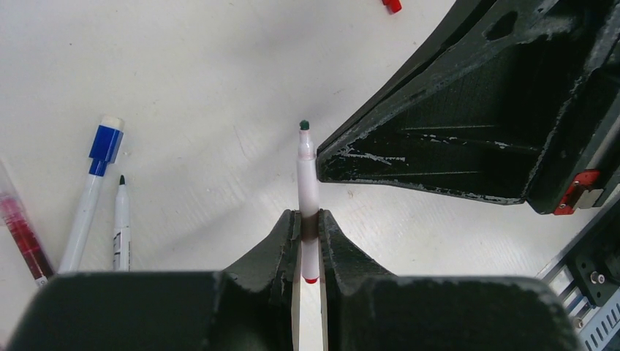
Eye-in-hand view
<question>From end to end, how long is the blue cap at column 108, row 137 (millimetres)? No need to be exact. Leave out the unit.</question>
<answer>32</answer>
<question>How far away from the viewer does the blue cap at column 108, row 137 sit (millimetres)? No need to be exact. Leave out the unit.</question>
<answer>210</answer>
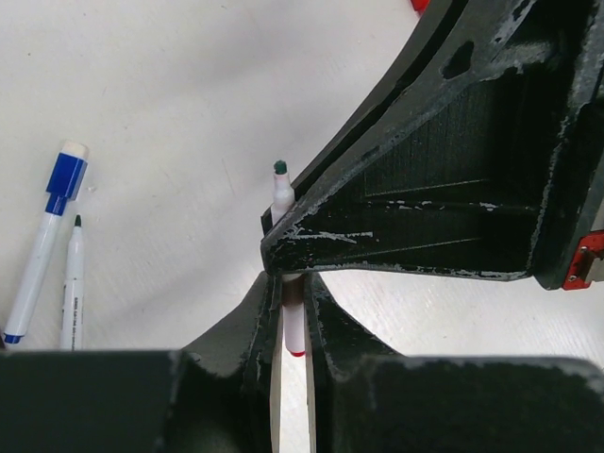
<question>How far away from the viewer does the blue cap at column 72, row 164 sit (millimetres)? No need to be exact. Leave out the unit.</question>
<answer>221</answer>
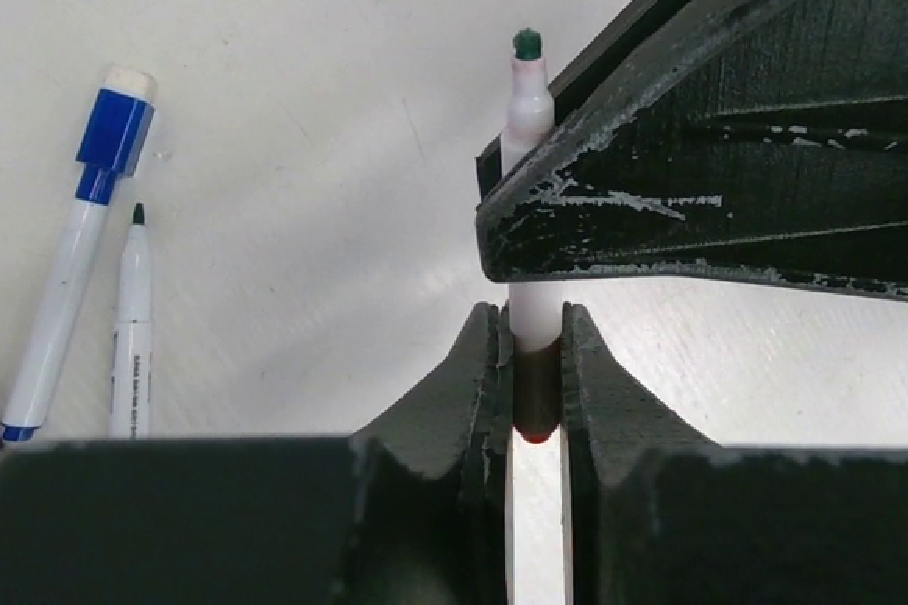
<question>How far away from the viewer does the blue cap at column 124, row 109 sit (millimetres)? No need to be exact. Leave out the unit.</question>
<answer>198</answer>
